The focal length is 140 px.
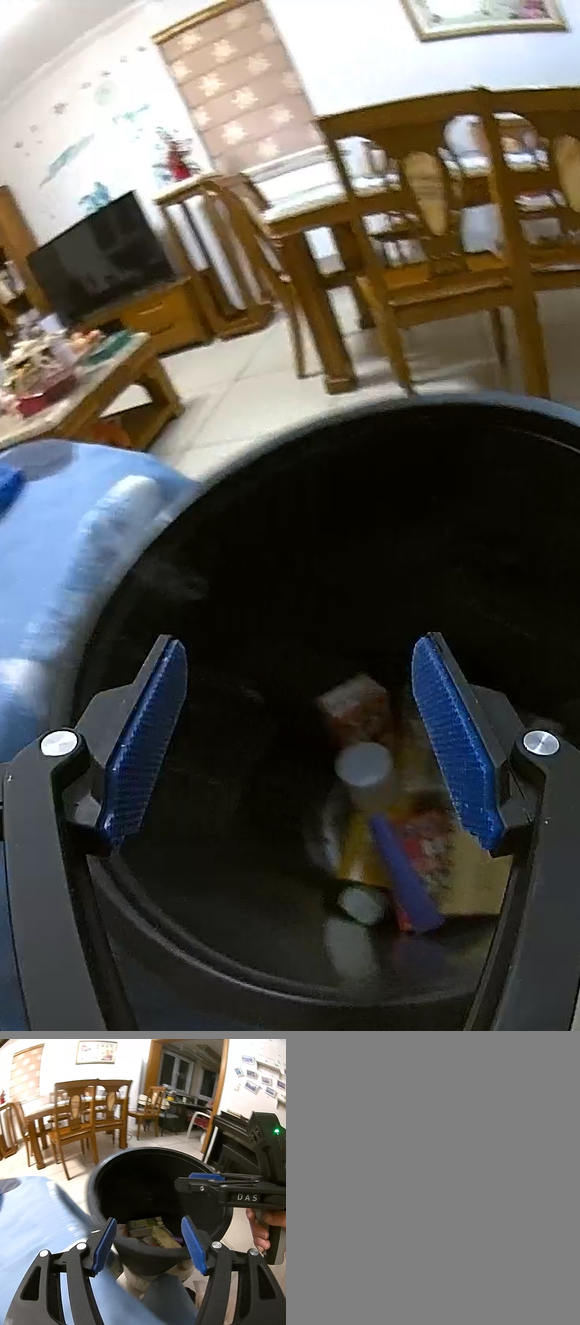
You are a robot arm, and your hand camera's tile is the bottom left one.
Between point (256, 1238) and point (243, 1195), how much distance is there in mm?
90

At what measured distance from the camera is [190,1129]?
2689 mm

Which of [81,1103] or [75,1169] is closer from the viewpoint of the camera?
[81,1103]

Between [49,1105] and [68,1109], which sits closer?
[68,1109]

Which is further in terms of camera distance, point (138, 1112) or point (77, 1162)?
point (138, 1112)

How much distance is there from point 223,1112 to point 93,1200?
172.7 centimetres

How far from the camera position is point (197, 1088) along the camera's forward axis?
3619 millimetres

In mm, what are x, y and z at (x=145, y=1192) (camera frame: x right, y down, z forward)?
(6, 28, 384)

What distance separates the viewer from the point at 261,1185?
0.106 meters

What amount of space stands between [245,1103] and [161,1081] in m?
2.872

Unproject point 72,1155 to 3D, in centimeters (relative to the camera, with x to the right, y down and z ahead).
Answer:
(-104.1, -39.4, 177.7)

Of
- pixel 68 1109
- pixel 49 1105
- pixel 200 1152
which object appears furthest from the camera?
pixel 200 1152

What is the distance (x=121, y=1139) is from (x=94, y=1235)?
1.981 meters

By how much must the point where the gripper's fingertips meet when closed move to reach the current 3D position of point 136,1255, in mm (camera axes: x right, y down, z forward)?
(-14, 51, 18)

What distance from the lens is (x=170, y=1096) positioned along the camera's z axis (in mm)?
2619

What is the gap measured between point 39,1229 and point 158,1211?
1.119 feet

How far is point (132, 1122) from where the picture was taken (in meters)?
3.169

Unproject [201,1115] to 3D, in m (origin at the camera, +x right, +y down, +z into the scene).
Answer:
(1.309, -1.506, 2.572)

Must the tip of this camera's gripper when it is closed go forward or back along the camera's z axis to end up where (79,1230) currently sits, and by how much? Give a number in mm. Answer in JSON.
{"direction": "forward", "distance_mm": 29}

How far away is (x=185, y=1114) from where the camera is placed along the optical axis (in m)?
2.775

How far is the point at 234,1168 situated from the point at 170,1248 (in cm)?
168.1

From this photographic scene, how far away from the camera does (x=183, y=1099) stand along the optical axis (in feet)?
10.020

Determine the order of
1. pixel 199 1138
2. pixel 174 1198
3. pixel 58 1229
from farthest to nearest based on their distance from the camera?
pixel 199 1138 → pixel 174 1198 → pixel 58 1229

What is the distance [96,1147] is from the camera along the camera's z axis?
4.886 feet

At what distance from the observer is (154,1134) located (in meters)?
2.711

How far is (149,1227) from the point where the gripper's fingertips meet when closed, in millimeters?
272

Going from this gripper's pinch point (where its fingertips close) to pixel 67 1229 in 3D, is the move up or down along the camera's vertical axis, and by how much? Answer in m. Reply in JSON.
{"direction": "down", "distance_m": 0.025}
